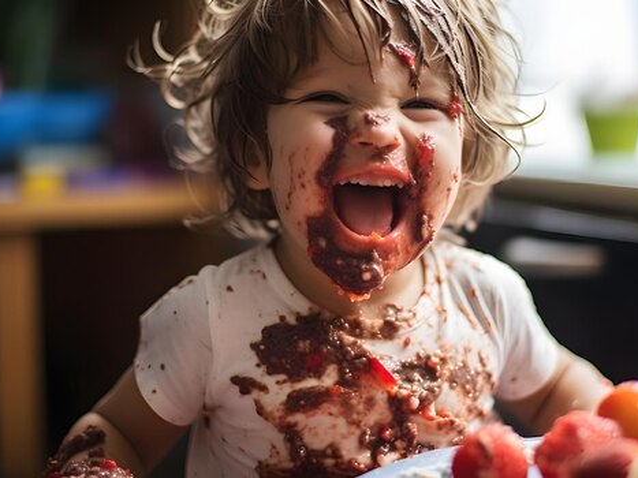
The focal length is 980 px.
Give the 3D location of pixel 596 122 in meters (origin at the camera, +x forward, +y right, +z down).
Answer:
(1.35, 0.38, -0.16)

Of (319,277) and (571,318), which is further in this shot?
(571,318)

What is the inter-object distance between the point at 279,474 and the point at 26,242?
99 centimetres

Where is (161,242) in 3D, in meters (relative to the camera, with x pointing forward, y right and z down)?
(1.55, -0.25, 0.01)

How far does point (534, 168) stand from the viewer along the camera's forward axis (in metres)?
1.19

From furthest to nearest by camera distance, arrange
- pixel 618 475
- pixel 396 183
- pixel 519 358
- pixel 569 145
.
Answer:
pixel 569 145 > pixel 519 358 > pixel 396 183 > pixel 618 475

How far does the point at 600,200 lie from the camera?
99 centimetres

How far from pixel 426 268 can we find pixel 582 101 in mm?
839

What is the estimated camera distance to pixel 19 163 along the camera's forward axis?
1506 mm

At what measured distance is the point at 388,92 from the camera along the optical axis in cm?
55

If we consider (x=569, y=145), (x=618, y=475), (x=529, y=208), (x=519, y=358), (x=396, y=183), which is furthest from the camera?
(x=569, y=145)

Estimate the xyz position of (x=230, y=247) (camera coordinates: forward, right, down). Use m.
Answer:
(0.76, -0.07, 0.01)

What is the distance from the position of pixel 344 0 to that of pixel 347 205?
113 mm

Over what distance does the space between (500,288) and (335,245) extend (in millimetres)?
167

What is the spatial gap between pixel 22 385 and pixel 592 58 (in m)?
1.04

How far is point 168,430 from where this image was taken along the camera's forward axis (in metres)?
0.61

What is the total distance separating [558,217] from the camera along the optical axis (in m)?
1.03

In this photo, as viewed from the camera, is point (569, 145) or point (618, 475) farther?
point (569, 145)

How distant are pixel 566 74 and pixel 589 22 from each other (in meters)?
0.13

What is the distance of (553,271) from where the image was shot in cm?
94

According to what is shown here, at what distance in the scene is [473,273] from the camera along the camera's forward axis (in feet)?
2.18

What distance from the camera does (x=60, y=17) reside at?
1.72 metres

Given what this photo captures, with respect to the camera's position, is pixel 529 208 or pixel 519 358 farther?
pixel 529 208
